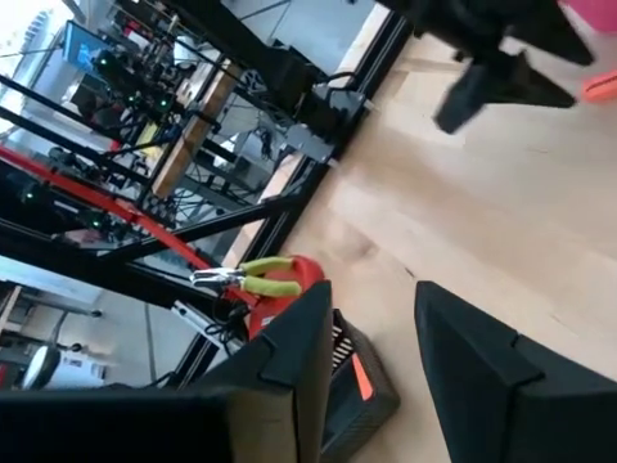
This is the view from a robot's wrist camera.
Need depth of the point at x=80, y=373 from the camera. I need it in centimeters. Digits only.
410.4
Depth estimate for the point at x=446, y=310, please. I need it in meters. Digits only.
0.084
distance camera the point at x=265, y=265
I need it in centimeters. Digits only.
57.0
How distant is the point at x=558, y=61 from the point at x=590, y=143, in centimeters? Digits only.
11.4
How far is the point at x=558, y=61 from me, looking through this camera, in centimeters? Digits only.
39.4
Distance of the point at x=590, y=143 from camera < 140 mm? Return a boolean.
False
